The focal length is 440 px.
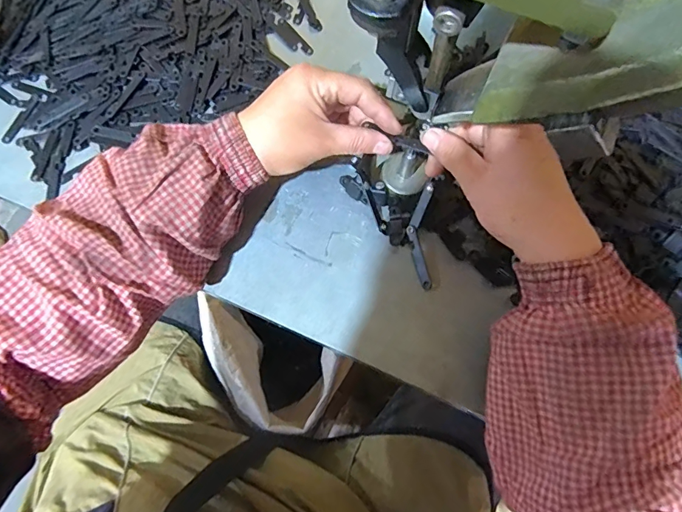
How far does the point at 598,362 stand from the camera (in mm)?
248

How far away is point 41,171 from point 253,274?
20.9 cm

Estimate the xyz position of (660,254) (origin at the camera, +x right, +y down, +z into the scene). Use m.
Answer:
(0.252, -0.002, 0.350)

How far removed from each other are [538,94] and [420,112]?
0.100 metres

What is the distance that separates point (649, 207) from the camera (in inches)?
14.07

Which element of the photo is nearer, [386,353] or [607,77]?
[607,77]

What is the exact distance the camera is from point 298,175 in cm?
38.4

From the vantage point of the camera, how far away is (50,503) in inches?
19.12

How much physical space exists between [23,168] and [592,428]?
46.4 cm

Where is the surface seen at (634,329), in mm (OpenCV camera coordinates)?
(155, 38, 238)

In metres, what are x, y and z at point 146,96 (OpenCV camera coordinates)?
(-0.178, -0.146, 0.393)

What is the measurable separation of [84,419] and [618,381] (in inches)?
23.26

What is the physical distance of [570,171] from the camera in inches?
14.21

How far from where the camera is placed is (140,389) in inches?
22.16

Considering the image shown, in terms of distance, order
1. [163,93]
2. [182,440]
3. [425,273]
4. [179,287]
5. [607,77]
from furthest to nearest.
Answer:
[182,440], [163,93], [425,273], [179,287], [607,77]

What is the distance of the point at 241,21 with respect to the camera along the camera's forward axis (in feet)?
1.358

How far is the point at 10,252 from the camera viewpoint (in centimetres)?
28.9

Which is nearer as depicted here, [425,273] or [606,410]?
[606,410]

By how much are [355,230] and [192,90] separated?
0.653ft

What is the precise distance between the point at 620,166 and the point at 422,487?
0.372 meters

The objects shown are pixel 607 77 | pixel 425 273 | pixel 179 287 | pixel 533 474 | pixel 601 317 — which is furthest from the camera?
pixel 425 273

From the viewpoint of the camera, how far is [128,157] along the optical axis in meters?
0.295

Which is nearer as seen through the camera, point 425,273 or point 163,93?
point 425,273
